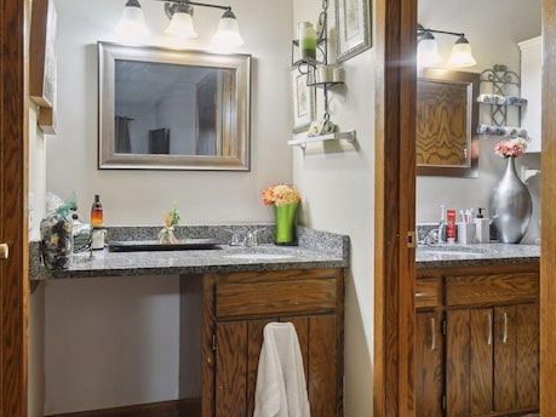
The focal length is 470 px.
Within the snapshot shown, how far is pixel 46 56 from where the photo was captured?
1598 mm

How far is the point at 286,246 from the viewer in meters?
2.61

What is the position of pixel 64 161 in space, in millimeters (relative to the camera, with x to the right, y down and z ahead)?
(-1106, -242, 2334)

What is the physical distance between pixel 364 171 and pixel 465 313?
37.8 inches

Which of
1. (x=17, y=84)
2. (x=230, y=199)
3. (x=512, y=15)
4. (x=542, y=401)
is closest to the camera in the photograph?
(x=542, y=401)

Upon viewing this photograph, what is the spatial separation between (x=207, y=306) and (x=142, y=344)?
748 millimetres

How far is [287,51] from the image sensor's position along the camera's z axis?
2.76m

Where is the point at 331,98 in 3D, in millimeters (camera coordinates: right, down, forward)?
(260, -544, 2329)

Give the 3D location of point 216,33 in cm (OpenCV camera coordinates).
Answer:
(-35, -98, 258)

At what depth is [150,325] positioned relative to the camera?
8.18 feet

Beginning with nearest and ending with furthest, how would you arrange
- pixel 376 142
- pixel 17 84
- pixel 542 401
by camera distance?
1. pixel 542 401
2. pixel 17 84
3. pixel 376 142

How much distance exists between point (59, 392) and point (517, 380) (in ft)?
7.67

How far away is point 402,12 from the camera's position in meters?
1.86

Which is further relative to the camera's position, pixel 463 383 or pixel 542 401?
pixel 463 383

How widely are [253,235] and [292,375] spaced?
34.1 inches

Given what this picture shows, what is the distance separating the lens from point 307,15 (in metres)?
2.59

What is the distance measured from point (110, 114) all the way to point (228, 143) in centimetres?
67

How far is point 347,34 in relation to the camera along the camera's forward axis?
2148 millimetres

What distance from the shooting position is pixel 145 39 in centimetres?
248

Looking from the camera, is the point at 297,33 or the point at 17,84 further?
the point at 297,33

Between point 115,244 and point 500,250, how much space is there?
2.11m

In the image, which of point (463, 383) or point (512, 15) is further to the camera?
point (512, 15)

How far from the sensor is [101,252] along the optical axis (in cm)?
225
